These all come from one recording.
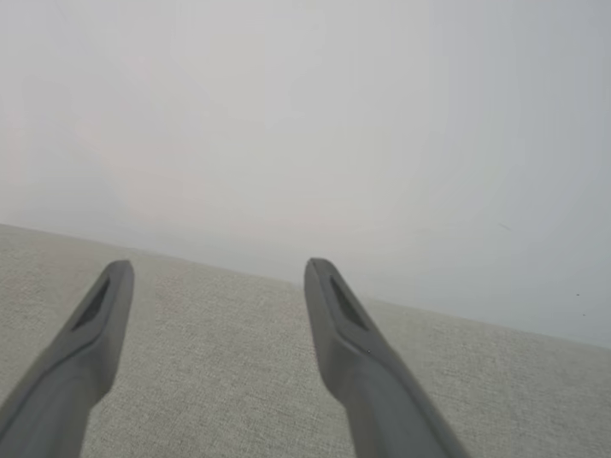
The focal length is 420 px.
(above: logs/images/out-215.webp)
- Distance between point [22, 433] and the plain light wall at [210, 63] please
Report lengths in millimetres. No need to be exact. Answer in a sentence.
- The estimated distance from the plain light wall at [210, 63] to point [22, 433] is 443mm.
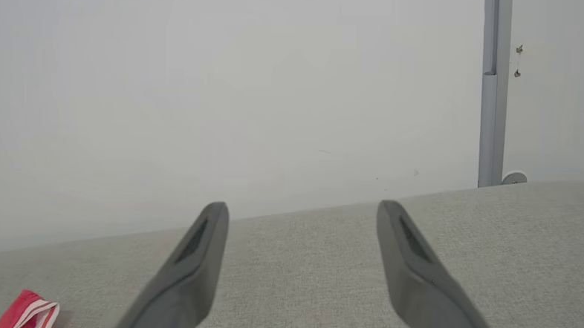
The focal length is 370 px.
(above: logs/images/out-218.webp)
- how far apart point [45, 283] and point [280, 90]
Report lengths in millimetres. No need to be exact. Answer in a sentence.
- The distance of point [45, 283] from point [280, 90] is about 381mm.
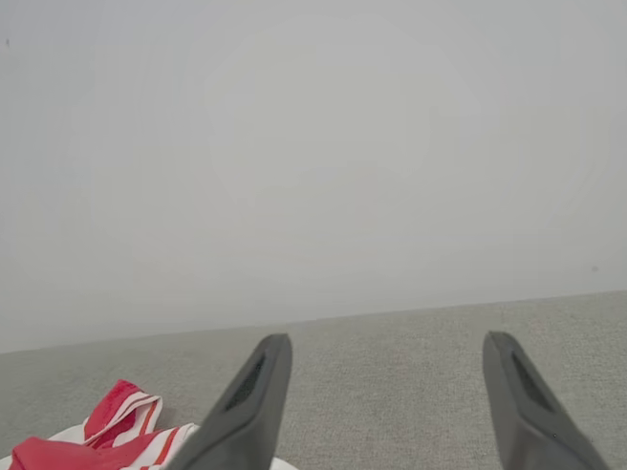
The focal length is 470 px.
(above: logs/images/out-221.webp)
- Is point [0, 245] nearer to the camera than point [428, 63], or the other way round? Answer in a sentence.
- Of point [428, 63] and point [0, 245], the shallower in depth is point [428, 63].
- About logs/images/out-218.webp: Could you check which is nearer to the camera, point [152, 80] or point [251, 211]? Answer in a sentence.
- Between point [152, 80] and point [251, 211], the one that comes first in depth is point [152, 80].
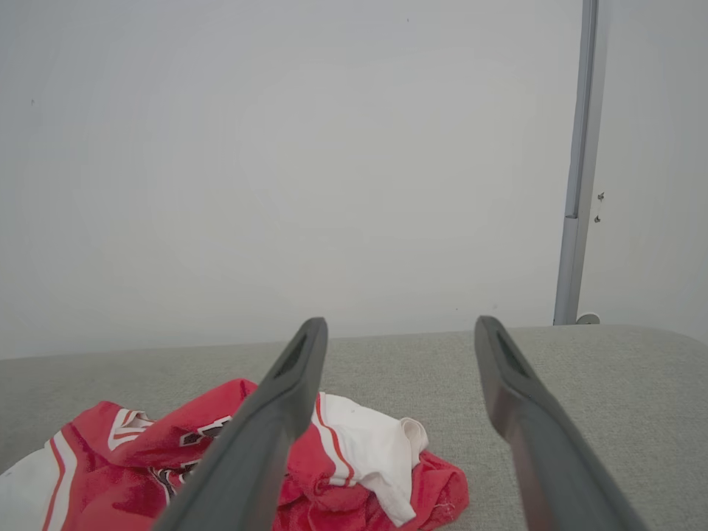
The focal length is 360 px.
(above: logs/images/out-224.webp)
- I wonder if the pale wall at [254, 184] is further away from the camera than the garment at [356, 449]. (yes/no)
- Yes
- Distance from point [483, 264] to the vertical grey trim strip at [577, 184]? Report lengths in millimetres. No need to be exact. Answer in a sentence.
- The direct distance between the vertical grey trim strip at [577, 184] and point [483, 264] works out to 202mm.
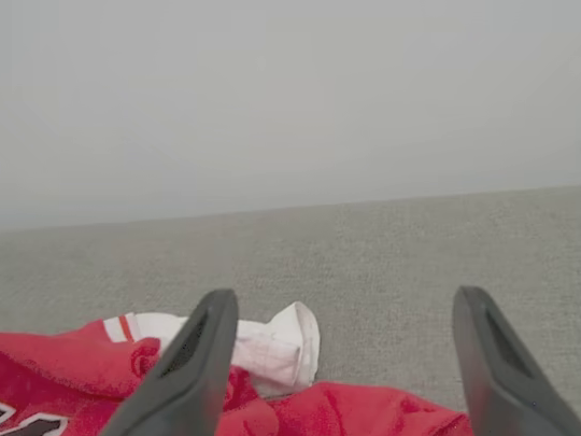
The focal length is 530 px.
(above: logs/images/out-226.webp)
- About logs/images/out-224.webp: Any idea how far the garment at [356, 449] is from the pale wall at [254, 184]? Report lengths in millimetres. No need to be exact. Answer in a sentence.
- Going straight from the garment at [356, 449] to the pale wall at [254, 184] covers 431mm.
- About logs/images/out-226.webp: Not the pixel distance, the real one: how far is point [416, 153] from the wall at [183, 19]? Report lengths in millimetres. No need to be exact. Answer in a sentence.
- The direct distance between point [416, 153] and the wall at [183, 19] works out to 264mm.
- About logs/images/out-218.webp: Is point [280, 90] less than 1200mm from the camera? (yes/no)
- Yes
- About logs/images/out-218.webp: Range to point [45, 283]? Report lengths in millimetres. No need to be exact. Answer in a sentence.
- Point [45, 283] lies at roughly 410mm from the camera.
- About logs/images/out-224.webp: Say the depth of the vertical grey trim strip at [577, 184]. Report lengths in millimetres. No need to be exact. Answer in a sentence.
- The image puts the vertical grey trim strip at [577, 184] at a depth of 557mm.
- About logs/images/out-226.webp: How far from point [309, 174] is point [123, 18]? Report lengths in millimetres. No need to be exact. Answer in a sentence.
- A straight line from point [123, 18] to point [309, 174] would be 238mm long.
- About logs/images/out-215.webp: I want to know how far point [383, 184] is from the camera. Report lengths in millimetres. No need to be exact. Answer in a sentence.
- The distance from the camera to point [383, 184] comes out to 474mm.
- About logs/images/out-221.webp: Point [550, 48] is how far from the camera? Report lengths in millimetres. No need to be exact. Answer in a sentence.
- Relative to the camera, point [550, 48] sits at a depth of 486mm.
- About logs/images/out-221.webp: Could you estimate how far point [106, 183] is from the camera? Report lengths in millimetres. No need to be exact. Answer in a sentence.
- Point [106, 183] is at a depth of 650mm.
